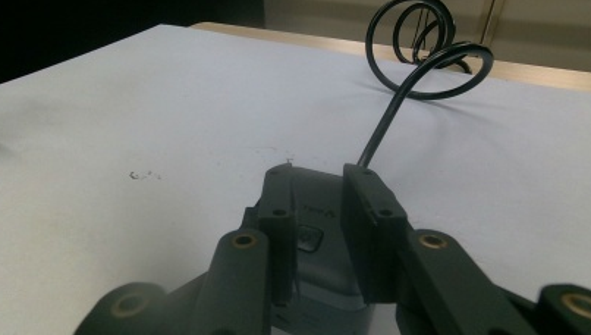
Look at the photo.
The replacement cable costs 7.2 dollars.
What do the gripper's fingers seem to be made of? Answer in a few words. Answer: Dark plastic, it seems
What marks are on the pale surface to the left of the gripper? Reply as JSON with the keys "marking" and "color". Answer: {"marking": "small smudges or scuffs", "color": "dark"}
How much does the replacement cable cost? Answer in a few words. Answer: 7.2 dollars
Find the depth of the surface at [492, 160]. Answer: ~24.1 centimeters
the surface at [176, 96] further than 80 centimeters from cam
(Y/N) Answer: N
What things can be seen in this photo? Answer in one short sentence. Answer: A dark gripper holds a dark rounded device, with a coiled black cable on a white surface behind it.
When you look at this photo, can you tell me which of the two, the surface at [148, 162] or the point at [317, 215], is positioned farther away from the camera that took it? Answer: the surface at [148, 162]
